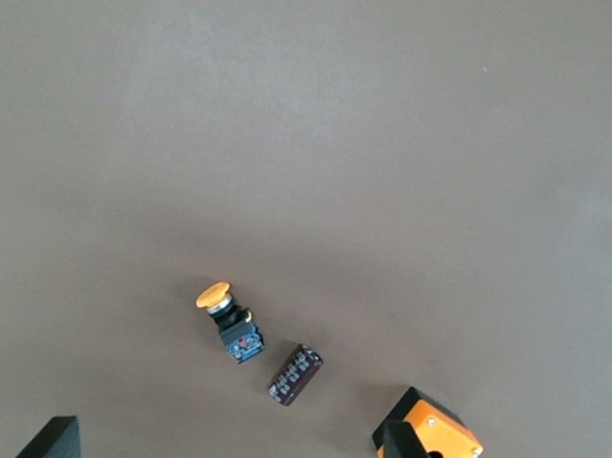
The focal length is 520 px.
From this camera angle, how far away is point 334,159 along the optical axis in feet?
1.722

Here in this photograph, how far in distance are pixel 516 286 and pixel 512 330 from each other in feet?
0.163

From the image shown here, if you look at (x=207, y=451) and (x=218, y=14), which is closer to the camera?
(x=218, y=14)

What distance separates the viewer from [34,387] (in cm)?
53.7

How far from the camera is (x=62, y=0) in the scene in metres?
0.477

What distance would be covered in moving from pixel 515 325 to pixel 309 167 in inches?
11.11

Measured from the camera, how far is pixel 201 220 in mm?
523

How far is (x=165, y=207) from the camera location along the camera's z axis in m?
0.518

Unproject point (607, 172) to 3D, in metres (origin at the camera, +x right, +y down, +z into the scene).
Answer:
(0.309, -0.057, 0.552)

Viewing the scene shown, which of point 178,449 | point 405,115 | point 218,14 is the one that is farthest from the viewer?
point 178,449

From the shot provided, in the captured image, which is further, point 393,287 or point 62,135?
point 393,287

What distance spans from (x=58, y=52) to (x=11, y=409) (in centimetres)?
38.2

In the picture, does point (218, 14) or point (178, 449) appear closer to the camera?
point (218, 14)

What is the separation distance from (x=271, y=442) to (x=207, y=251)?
230 mm

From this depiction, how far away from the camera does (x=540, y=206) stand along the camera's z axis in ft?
1.810

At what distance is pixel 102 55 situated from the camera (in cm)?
48.8

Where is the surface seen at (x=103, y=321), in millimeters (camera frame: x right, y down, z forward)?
(-215, 98, 532)

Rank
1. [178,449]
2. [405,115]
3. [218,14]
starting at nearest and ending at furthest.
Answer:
[218,14], [405,115], [178,449]

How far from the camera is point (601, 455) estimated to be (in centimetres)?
60.9

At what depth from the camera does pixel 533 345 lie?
57.8 cm

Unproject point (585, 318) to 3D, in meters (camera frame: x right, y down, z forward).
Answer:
(0.303, 0.098, 0.578)

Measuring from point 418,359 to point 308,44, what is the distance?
34.9cm

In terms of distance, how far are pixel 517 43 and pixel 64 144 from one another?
45.6 centimetres
